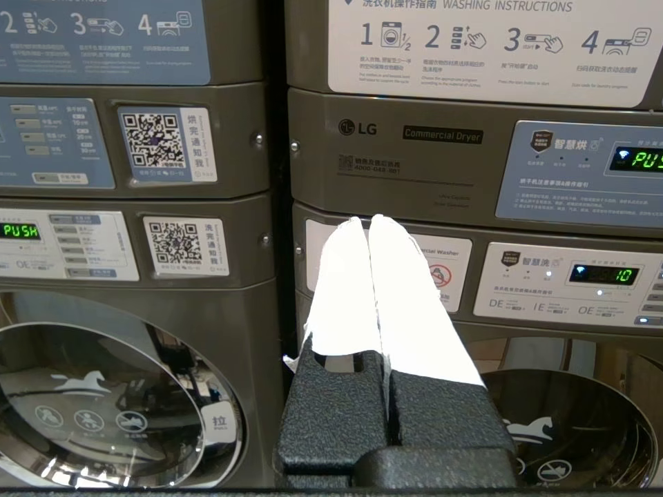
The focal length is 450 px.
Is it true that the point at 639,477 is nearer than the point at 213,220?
No

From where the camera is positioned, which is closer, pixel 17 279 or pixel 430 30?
pixel 430 30

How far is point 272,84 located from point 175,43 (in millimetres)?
109

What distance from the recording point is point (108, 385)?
0.738 metres

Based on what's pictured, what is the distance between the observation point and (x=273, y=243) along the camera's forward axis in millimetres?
600

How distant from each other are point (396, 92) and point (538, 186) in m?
0.172

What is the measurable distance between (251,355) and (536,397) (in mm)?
418

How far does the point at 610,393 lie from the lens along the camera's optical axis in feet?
2.020

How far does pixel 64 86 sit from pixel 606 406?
0.795 m

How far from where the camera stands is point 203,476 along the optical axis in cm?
81.3

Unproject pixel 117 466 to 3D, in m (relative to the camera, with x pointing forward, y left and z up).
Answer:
(0.831, 0.401, -0.409)

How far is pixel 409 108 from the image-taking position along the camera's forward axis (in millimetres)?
433

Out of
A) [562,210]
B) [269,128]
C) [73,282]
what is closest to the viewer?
[562,210]

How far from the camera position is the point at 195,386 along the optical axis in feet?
2.343

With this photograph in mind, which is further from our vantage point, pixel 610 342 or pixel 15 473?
pixel 15 473

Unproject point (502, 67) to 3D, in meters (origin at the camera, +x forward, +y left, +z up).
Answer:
(0.401, -0.153, 0.162)

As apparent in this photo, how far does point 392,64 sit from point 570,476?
2.275 ft

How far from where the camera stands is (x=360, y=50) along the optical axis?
1.359 feet

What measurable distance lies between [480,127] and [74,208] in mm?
475

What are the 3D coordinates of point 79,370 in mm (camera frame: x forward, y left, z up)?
(725, 413, -199)

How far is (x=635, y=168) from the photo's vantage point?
1.417 ft

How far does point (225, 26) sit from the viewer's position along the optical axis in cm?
44.1

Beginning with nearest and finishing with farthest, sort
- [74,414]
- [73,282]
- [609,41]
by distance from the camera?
[609,41], [73,282], [74,414]
